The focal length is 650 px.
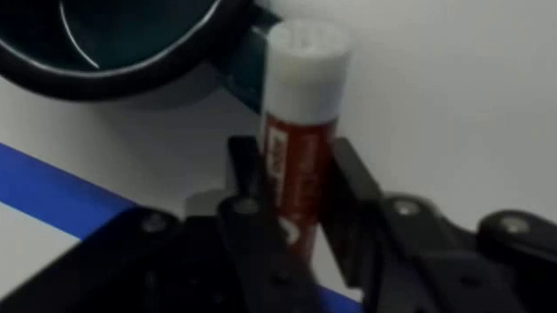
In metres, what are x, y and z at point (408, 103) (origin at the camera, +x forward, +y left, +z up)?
(0.269, -0.051, 0.022)

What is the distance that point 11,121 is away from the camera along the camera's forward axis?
0.891ft

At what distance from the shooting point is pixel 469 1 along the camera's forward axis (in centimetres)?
26.9

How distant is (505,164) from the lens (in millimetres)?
269

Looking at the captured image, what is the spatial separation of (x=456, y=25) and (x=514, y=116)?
41mm

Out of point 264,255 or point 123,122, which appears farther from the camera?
point 123,122

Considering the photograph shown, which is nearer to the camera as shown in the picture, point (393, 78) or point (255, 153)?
point (255, 153)

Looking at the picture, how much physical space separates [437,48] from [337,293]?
0.347ft

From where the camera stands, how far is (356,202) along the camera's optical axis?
0.14 m

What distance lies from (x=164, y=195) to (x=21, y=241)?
0.219 ft

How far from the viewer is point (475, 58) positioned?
0.27 metres

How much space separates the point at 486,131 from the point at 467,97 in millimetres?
15

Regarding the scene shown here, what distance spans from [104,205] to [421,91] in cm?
13.8

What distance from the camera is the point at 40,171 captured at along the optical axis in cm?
27.2

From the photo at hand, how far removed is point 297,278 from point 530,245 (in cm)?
4.7

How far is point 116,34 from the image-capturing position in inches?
10.39

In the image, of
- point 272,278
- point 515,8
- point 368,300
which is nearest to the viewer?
point 272,278

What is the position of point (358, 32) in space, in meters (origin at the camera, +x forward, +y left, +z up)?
(0.270, -0.032, 0.051)

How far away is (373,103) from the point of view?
0.885 ft

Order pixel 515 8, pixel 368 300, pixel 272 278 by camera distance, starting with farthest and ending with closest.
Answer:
pixel 515 8, pixel 368 300, pixel 272 278

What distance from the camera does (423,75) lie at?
26.9cm

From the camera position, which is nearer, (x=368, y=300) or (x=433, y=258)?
(x=433, y=258)

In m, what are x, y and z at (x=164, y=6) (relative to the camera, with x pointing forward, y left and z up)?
(0.265, 0.048, 0.063)
